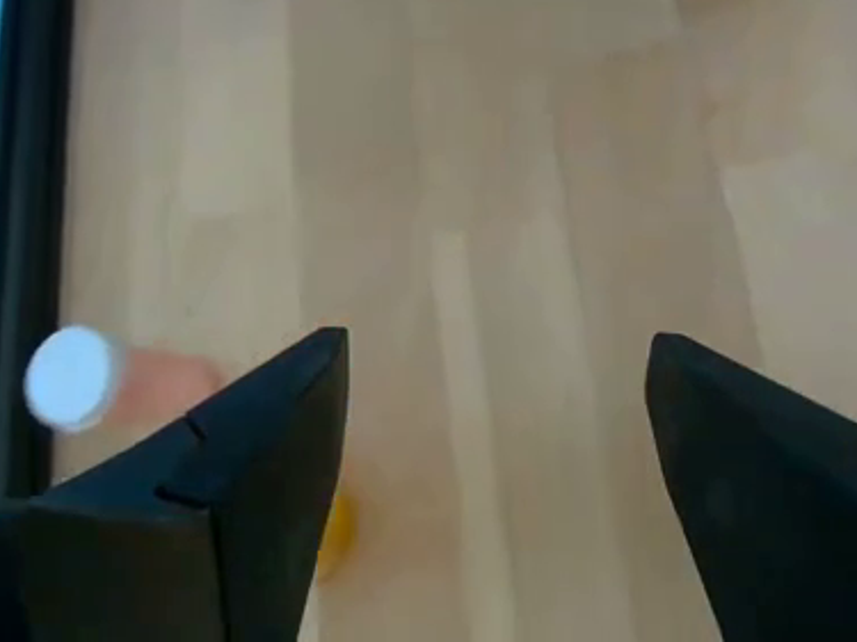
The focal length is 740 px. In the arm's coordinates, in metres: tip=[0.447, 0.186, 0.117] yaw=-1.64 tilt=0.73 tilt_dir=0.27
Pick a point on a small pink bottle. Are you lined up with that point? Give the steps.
Small pink bottle: pixel (99, 382)
Where the gripper would land if lowered straight down: (585, 429)
Gap right in the picture ≈ -0.119 m
Gap up in the picture ≈ 0.010 m
Picture right, in the arm's axes = (cos(yaw), sin(yaw)) = (cos(-1.64), sin(-1.64)) = (-0.069, -0.998)
Picture up, in the arm's axes = (-sin(yaw), cos(yaw)) = (0.998, -0.069)
Move = gap right · picture right + gap up · picture up = -0.119 · (-0.069, -0.998) + 0.010 · (0.998, -0.069) = (0.018, 0.118) m
Target = tip + move = (0.447, 0.186) + (0.018, 0.118) = (0.465, 0.304) m
Distance to move = √(0.018² + 0.118²) = 0.119 m
Lined up (within 0.02 m)? 0.119 ≥ 0.02, so no
